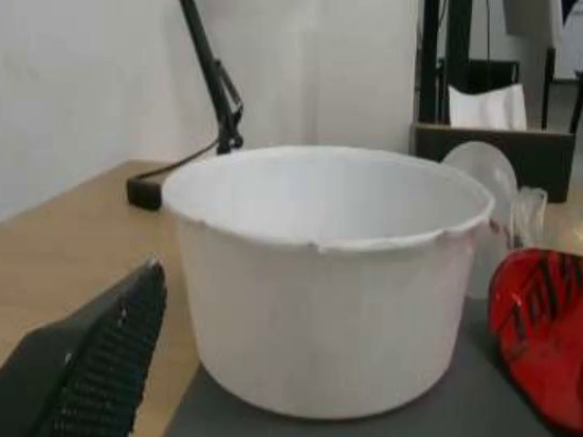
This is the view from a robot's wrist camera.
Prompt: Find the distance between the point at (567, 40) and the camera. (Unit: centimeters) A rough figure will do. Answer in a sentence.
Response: In this image, the depth of the point at (567, 40) is roughly 236 cm.

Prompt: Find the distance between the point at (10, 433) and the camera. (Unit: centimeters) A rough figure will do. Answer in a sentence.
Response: In this image, the depth of the point at (10, 433) is roughly 7 cm.

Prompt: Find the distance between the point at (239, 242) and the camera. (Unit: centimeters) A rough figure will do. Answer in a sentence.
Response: In this image, the depth of the point at (239, 242) is roughly 27 cm.

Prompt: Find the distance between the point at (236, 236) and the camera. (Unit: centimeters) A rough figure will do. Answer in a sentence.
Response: In this image, the depth of the point at (236, 236) is roughly 27 cm.

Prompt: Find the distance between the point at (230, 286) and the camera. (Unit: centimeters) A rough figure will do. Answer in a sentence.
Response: In this image, the depth of the point at (230, 286) is roughly 28 cm.

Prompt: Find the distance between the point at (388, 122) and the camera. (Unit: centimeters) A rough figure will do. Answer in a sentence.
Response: In this image, the depth of the point at (388, 122) is roughly 79 cm.

